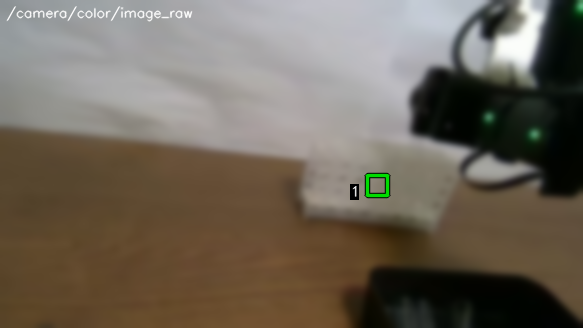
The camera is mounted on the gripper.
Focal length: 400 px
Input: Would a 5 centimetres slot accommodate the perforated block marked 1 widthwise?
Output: no
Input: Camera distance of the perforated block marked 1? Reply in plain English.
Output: 49 centimetres.
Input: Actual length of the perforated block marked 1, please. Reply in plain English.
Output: About 19 centimetres, I think.
